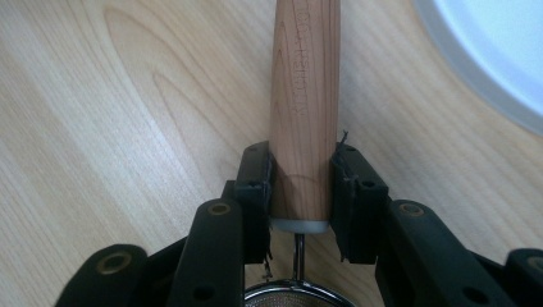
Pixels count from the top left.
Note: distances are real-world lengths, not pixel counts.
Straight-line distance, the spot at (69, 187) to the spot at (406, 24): 0.17 m.
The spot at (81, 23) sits 0.13 m from the camera.
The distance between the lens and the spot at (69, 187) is 0.12 m.
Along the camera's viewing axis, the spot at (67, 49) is 0.13 m out.
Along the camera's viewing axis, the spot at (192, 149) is 0.12 m out.
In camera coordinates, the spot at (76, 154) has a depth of 0.12 m.
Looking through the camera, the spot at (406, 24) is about 0.13 m away.
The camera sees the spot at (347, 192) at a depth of 0.08 m.
